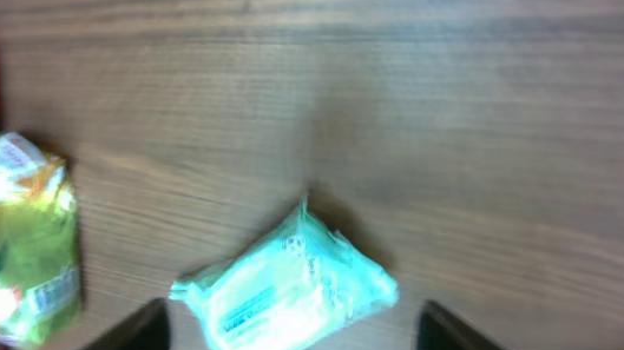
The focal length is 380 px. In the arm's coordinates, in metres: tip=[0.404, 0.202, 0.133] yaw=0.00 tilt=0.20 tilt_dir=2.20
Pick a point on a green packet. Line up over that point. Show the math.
Green packet: pixel (274, 298)
Spot straight below the gripper: (322, 173)
Error right in the picture ≈ -0.025 m
Error up in the picture ≈ -0.069 m
Picture right, in the arm's axes = (cos(yaw), sin(yaw)) = (cos(0.00), sin(0.00)) = (1.000, 0.000)
Picture up, in the arm's axes = (-sin(yaw), cos(yaw)) = (0.000, 1.000)
Move = error right × picture right + error up × picture up = -0.025 × (1.000, 0.000) + (-0.069) × (0.000, 1.000) = (-0.025, -0.069) m
Target = tip + move = (0.404, 0.202) + (-0.025, -0.069) = (0.379, 0.133) m
Length of the move = √((-0.025)² + (-0.069)²) = 0.073 m
Lined up to begin with (within 0.02 m)? 0.073 ≥ 0.02, so no
